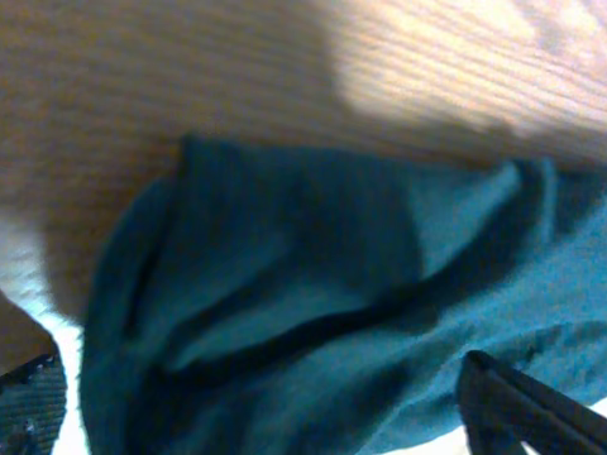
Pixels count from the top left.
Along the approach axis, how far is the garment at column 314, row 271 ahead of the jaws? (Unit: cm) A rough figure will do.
Roughly 3 cm.
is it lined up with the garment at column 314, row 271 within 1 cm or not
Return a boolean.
False
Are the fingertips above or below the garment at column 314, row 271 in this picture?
Below.
